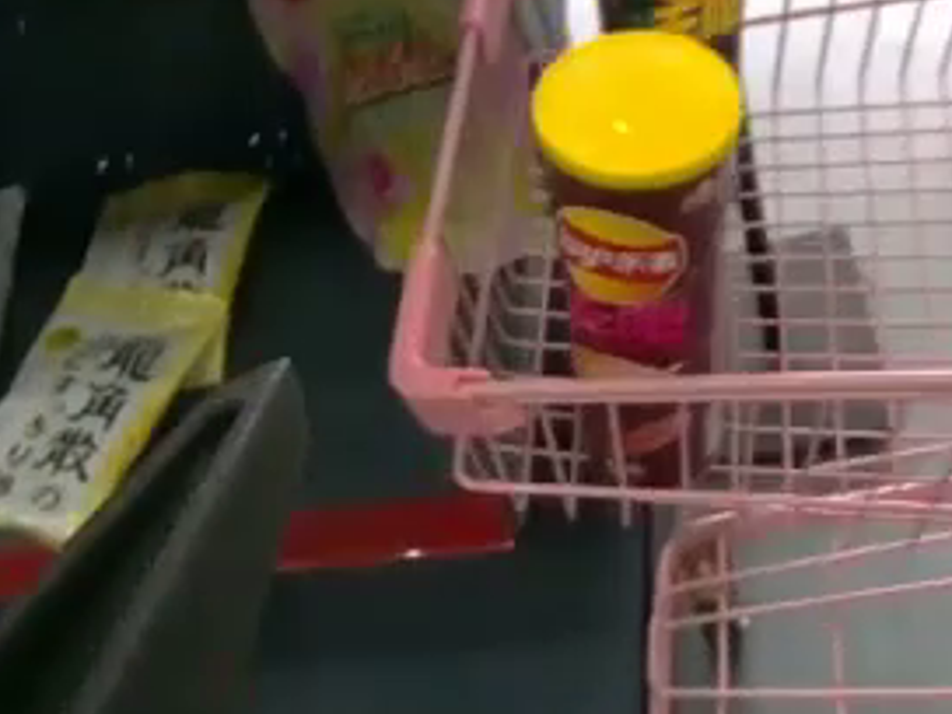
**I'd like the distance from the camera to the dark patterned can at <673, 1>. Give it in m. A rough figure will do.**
That's 0.51 meters.

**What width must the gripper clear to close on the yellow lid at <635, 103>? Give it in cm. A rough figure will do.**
7 centimeters wide.

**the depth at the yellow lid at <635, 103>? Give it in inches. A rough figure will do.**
About 14 inches.

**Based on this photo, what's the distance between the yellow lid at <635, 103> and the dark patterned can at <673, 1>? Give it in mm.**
Just about 169 millimeters.

